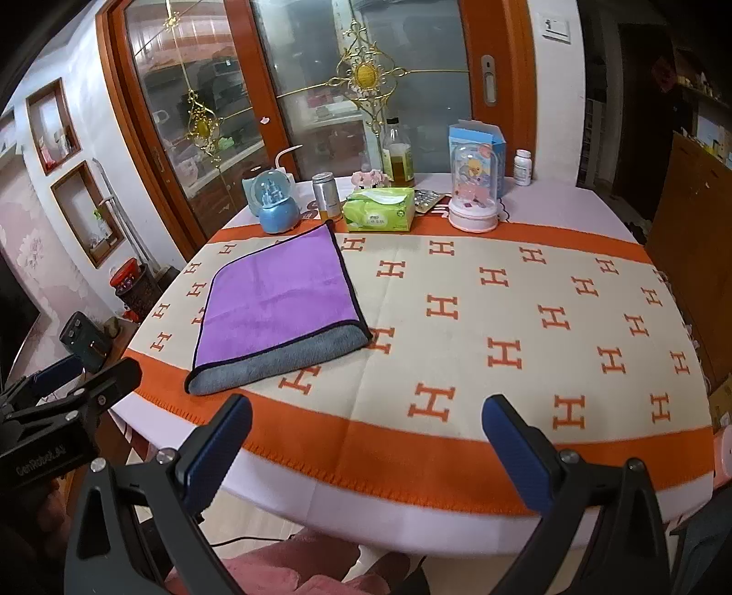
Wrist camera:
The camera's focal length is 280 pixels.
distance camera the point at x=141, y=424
approximately 0.332 m
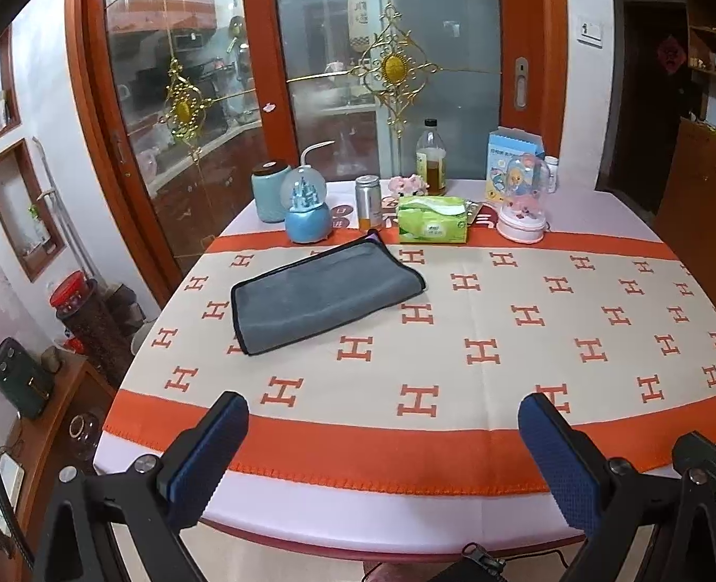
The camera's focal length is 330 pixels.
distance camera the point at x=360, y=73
approximately 0.754 m
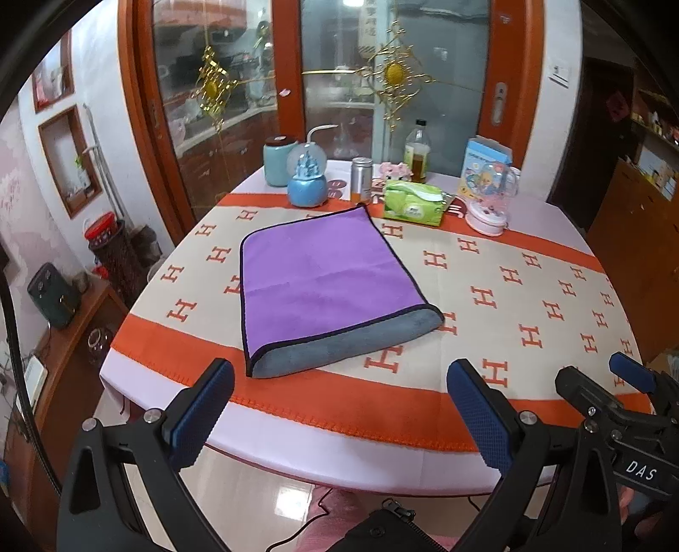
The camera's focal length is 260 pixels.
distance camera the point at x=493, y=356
approximately 0.341 m
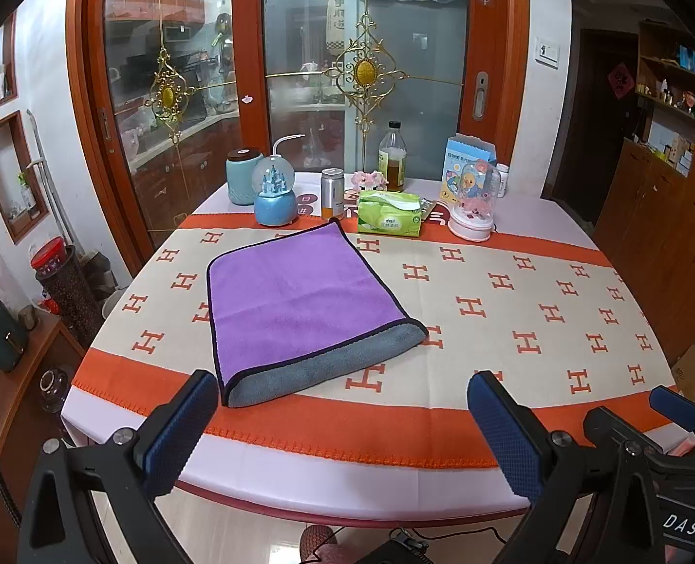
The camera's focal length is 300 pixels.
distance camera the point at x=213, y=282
approximately 0.507 m
